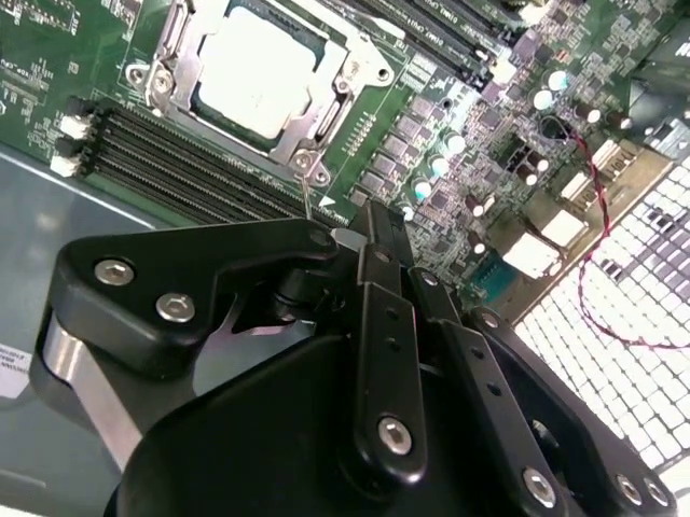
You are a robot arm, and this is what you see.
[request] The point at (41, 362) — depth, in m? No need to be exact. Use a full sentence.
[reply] The point at (41, 362) has a depth from the camera of 0.08 m.
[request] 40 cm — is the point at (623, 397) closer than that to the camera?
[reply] yes
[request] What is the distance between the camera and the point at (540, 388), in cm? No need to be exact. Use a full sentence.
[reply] The range from the camera to the point at (540, 388) is 10 cm.
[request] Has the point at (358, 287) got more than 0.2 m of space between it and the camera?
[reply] no
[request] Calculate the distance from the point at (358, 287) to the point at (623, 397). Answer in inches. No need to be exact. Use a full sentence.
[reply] The vector from the point at (358, 287) to the point at (623, 397) has a length of 4 in.
